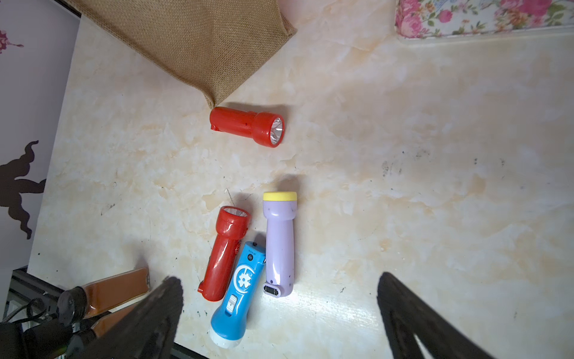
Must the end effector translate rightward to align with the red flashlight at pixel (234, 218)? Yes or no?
No.
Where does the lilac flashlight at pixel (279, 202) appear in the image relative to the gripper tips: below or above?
Above.
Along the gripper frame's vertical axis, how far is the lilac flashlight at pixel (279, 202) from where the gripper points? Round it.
Down: 2in.
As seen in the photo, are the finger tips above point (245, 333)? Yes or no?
Yes.
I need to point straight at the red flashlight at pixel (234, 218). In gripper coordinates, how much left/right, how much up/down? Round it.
Left: 3in and down: 3in.
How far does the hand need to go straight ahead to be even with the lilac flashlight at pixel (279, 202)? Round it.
About 6in.
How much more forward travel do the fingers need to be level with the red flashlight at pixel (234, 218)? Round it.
About 6in.
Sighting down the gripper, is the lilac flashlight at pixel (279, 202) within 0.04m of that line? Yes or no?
No.
